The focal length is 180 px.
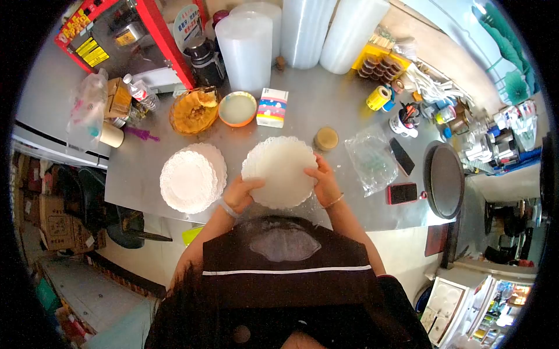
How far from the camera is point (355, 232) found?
1.215 ft

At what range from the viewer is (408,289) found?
128.2 centimetres

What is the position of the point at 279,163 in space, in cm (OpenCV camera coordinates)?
(-0.5, -3.0, 40.7)

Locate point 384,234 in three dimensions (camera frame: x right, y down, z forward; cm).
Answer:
(93.1, 52.3, 136.7)

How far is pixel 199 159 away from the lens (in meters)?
0.486

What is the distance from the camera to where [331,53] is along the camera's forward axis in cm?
54.9

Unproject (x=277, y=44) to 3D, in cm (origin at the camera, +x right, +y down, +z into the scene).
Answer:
(-1.6, -48.9, 53.2)

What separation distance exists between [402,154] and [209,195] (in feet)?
2.351

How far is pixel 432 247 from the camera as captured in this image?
4.150ft

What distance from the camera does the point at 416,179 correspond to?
59.6cm

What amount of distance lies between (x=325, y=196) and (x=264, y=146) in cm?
18.5

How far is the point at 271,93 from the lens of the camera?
52.9cm

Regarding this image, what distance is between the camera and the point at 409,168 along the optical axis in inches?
23.64

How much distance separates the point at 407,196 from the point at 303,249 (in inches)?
22.35

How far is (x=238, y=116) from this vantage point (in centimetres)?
58.6

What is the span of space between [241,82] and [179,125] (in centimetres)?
25.5

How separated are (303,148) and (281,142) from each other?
5.4 cm
